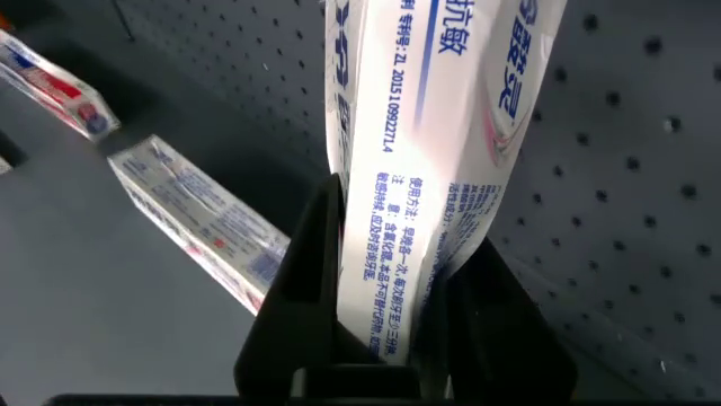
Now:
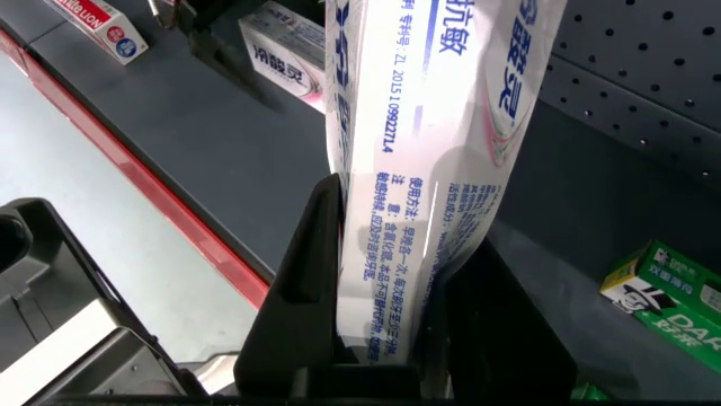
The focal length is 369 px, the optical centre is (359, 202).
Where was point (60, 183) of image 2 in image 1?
out of view
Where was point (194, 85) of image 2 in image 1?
[60, 217]
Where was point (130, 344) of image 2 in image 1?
out of view
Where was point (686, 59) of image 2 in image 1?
[600, 264]
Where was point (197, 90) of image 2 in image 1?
[62, 224]
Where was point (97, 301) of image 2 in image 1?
out of view
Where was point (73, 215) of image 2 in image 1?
out of view
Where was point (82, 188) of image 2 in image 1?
out of view
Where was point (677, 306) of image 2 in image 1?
out of view
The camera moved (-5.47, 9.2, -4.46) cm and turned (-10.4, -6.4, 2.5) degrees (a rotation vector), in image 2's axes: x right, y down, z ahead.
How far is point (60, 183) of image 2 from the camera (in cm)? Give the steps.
In image 1: out of view, so can't triangulate
Depth ≈ 139.2 cm
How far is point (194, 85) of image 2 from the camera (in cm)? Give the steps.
In image 1: (60, 217)
Lens distortion: small
Without the rotation = (60, 217) rotated by (10.4, 6.4, -2.5) degrees = (121, 162)
Shift in y = 162 - 85 = 77 px
Pixels from centre = 162 - 202 = -40 px
Depth = (focal length * move down - pixels from centre * move ahead) / shift = (369 * 9.2 - (-40) * (-4.46)) / 77 = (3394.8 - 178.4) / 77 = 3216.4 / 77 = 41.8 cm
